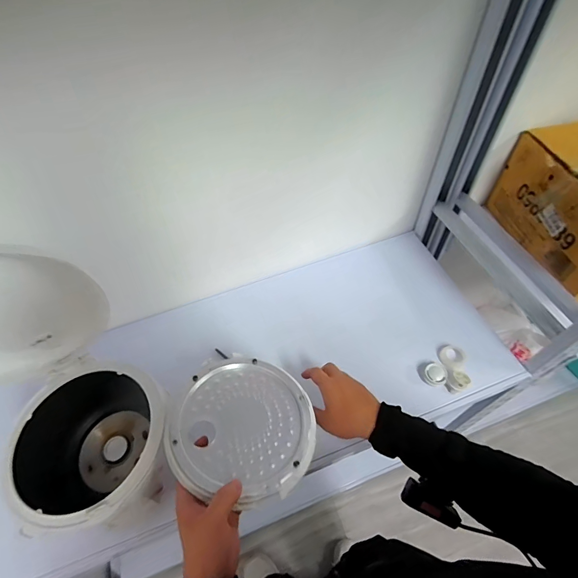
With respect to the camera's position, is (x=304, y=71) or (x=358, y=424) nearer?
(x=358, y=424)

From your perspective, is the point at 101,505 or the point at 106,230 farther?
the point at 106,230

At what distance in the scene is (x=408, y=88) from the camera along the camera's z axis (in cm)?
67.3

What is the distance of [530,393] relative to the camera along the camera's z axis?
5.083 feet

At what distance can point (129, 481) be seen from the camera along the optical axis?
42.4cm

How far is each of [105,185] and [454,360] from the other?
833 millimetres

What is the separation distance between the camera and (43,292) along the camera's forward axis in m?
0.433

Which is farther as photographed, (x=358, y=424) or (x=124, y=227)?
(x=124, y=227)

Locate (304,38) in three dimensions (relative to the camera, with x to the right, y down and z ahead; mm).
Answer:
(31, -495, 692)

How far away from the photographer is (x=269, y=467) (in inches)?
17.55

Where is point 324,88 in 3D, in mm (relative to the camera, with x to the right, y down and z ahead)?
(75, -427, 744)

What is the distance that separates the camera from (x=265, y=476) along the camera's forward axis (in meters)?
0.437

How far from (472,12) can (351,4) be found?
0.211 meters

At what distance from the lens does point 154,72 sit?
748 millimetres

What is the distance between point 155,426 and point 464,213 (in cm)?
75.5

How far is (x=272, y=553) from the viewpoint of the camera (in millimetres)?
1270

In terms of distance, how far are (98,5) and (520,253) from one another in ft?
3.087

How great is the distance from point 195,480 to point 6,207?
0.672 m

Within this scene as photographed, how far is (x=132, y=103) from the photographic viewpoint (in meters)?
0.759

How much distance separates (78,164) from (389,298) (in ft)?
2.447

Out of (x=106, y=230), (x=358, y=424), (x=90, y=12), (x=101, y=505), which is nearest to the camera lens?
(x=101, y=505)

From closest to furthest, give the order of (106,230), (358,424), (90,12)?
(358,424) → (90,12) → (106,230)

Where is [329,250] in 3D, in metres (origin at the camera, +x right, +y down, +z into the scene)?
(0.108, -0.103, 0.936)
